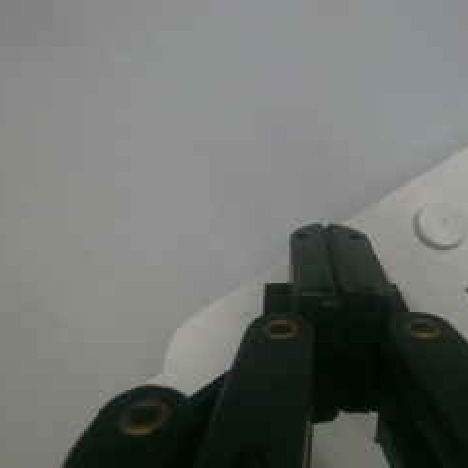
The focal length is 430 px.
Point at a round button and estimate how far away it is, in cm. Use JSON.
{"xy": [441, 227], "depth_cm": 12.2}
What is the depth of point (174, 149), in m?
0.172
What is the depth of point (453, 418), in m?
0.050
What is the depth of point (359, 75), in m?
0.190
